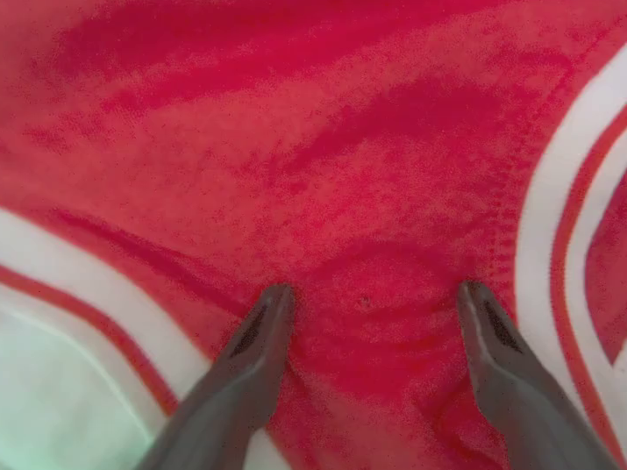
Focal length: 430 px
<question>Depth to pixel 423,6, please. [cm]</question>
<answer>10.2 centimetres</answer>
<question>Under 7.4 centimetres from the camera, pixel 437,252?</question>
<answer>no</answer>
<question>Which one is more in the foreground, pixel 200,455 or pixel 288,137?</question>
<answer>pixel 200,455</answer>
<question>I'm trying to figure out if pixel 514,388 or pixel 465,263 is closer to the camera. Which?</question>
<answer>pixel 514,388</answer>
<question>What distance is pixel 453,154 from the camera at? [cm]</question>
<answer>9.9 centimetres</answer>
